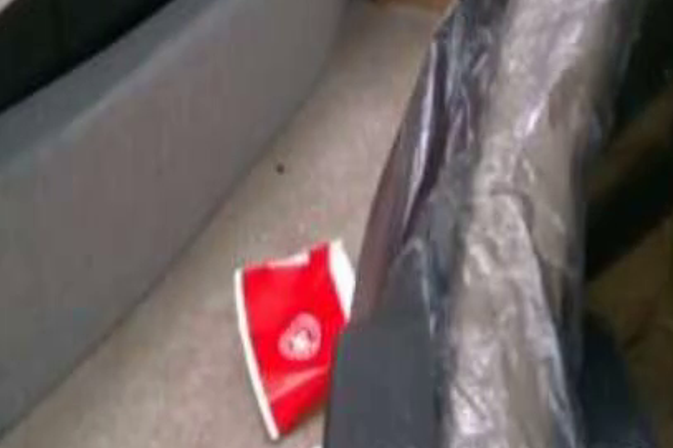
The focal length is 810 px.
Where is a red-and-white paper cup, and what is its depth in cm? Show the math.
Pixel: (293, 303)
Edges: (288, 256), (315, 407)
Size in pixels = √((315 − 288)² + (407 − 256)²) = 153 px
Physical size ≈ 13.3 cm
Depth = focal length × physical size / size in pixels = 810 × 13.3 / 153 = 70.4 cm
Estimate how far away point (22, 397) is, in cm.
61.3
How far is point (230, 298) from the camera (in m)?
0.736
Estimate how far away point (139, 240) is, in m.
0.695
